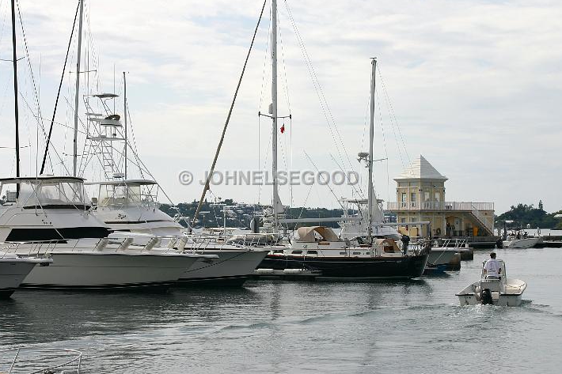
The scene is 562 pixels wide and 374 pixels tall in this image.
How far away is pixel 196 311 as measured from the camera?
3277cm

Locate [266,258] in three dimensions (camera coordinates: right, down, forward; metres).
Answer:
(-0.80, 3.94, 49.96)

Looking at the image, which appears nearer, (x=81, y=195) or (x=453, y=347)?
(x=453, y=347)

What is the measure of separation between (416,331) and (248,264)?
1767cm

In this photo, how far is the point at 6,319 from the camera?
29.8m

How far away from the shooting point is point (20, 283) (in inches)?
1401

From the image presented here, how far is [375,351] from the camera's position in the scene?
23.8 m

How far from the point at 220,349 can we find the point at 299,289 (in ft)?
65.2

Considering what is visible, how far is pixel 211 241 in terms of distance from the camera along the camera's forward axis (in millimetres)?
48412

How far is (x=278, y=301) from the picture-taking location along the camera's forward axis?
36879 millimetres

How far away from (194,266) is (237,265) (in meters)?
2.23

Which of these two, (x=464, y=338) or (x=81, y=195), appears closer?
(x=464, y=338)

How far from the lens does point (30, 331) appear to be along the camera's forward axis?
26821 millimetres

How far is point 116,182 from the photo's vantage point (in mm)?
47448

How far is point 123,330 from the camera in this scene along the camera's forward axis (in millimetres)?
27171

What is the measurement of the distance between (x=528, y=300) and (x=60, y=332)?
18.2 metres

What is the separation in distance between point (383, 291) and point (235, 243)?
10194 mm

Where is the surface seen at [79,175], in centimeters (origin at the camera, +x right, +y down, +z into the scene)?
(-1126, -62, 5088)

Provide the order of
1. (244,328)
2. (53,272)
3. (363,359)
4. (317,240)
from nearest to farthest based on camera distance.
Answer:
(363,359), (244,328), (53,272), (317,240)

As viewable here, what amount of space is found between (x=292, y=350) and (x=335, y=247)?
26453mm

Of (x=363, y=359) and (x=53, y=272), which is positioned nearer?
(x=363, y=359)

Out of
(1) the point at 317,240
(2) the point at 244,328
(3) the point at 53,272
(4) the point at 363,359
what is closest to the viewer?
(4) the point at 363,359

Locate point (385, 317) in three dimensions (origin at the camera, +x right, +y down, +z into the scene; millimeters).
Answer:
(3496, 4388, 30755)
